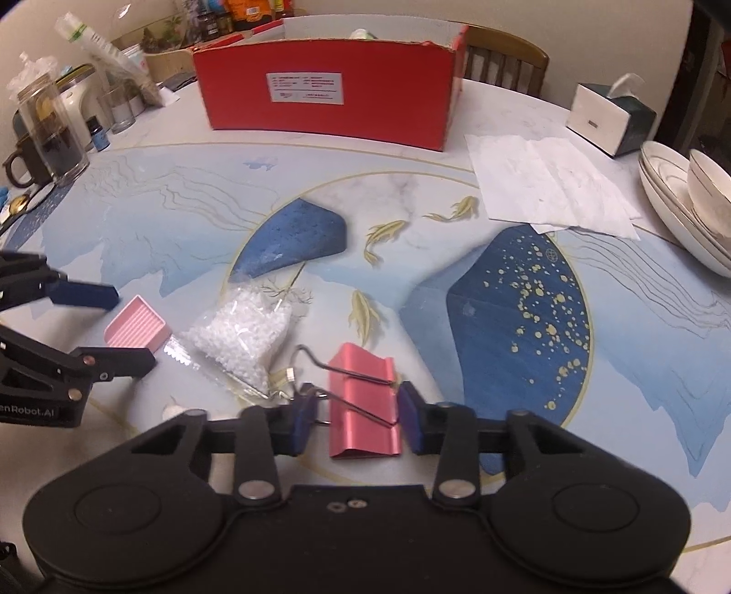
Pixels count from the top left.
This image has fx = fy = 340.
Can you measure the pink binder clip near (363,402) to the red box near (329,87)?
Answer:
28.4 cm
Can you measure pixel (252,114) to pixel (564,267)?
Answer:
34.3 cm
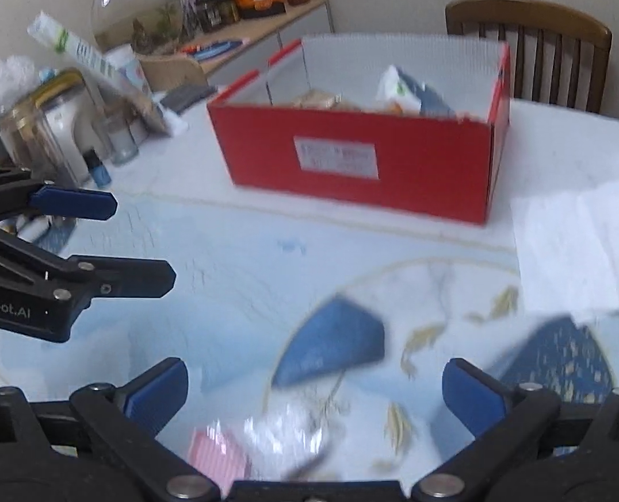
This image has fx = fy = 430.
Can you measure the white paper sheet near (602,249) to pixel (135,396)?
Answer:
37.1 cm
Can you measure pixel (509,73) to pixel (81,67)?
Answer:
55.4 cm
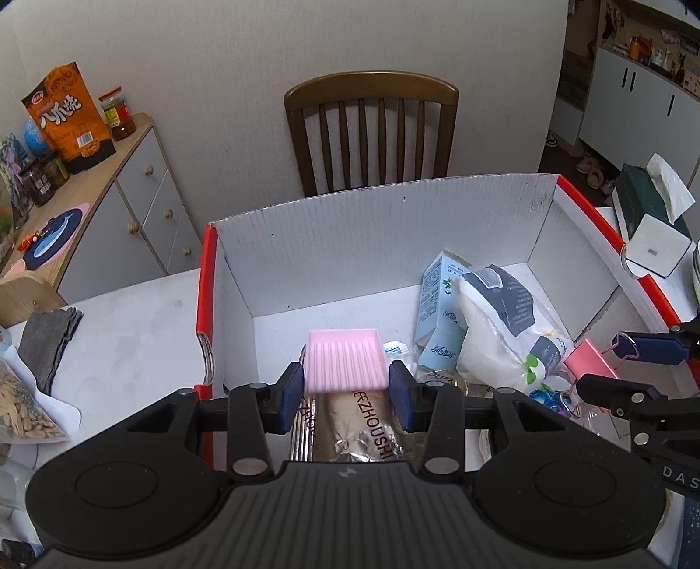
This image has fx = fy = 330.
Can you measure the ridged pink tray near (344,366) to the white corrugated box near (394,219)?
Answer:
11.8 cm
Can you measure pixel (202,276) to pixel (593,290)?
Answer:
27.8 cm
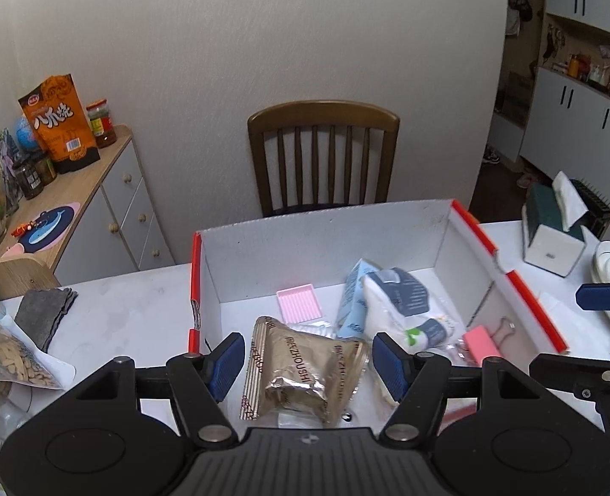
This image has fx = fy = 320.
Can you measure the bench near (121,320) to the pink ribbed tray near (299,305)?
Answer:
22.4 cm
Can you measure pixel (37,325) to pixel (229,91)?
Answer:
77.3 cm
